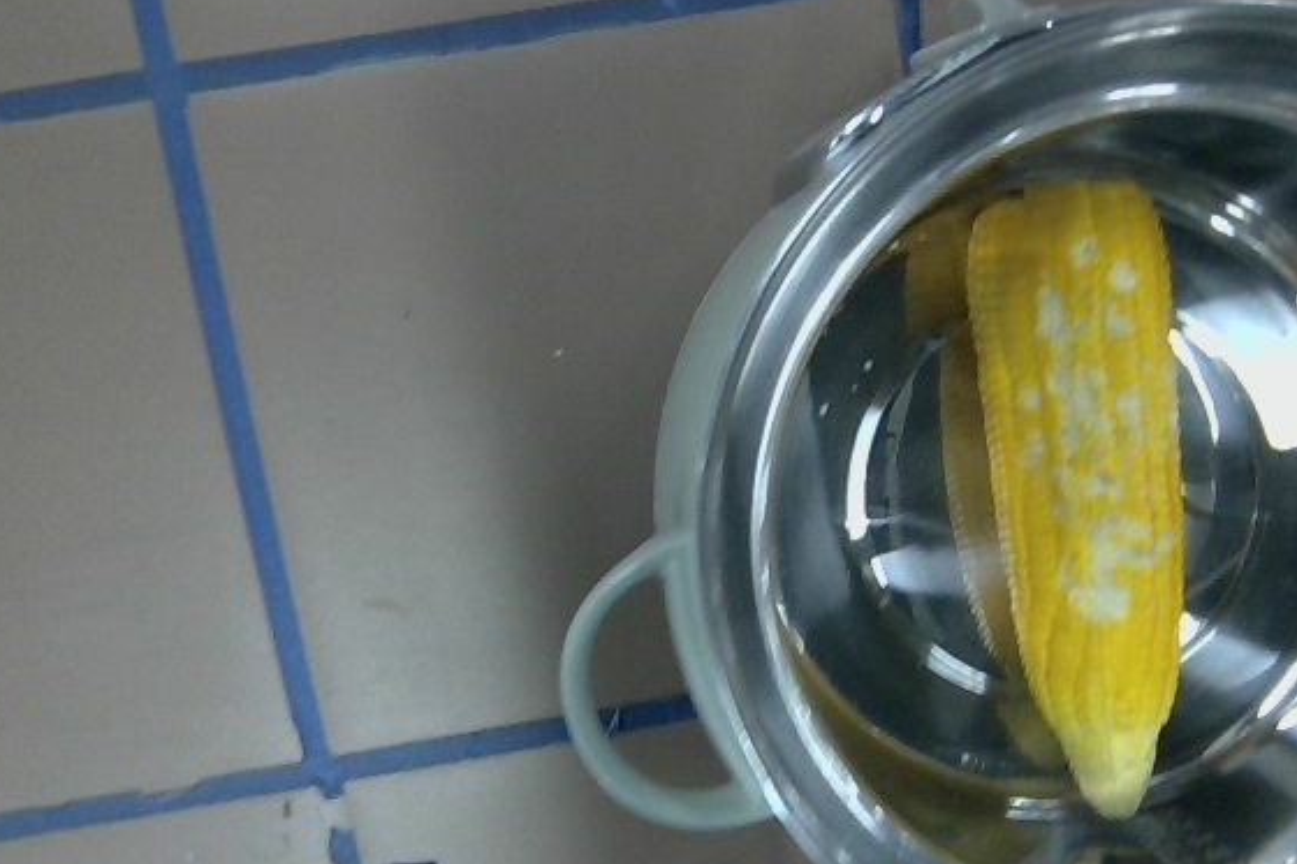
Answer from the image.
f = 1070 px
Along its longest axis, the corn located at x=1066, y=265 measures 18.0 centimetres.
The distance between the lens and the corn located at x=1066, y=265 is 27.0 centimetres.
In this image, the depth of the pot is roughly 33.1 centimetres.
